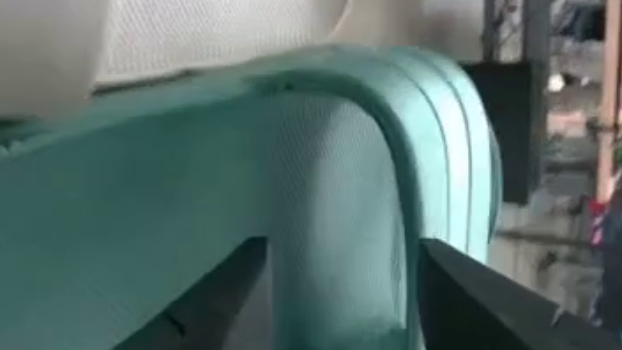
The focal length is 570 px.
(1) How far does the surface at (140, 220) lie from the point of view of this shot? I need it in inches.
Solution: About 4.6 inches from the camera.
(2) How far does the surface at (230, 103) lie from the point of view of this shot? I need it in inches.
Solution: About 5.0 inches from the camera.
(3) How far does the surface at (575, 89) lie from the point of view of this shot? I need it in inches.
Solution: About 109.6 inches from the camera.
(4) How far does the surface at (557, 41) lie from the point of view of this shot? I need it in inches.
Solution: About 109.9 inches from the camera.
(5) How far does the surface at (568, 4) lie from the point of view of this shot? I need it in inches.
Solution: About 111.5 inches from the camera.
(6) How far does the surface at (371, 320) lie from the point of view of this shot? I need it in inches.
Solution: About 6.1 inches from the camera.
